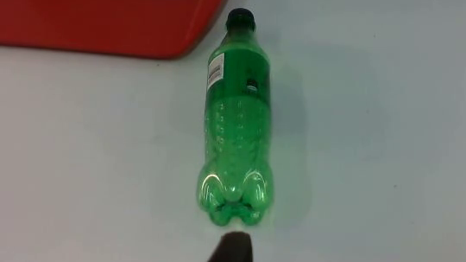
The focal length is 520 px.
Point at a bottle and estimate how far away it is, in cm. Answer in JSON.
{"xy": [235, 185], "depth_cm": 40.7}
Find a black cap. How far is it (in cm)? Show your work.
Position in the image: (240, 17)
Endpoints: (227, 18), (254, 19)
Span in pixels = √((254 - 227)² + (19 - 18)²) = 27 px
True span ≈ 2.8 cm
Distance = focal length × true span / span in pixels = 520 × 2.8 / 27 = 53.9 cm
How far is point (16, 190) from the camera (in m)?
0.47
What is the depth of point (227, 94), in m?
0.46
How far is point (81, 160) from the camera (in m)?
0.49
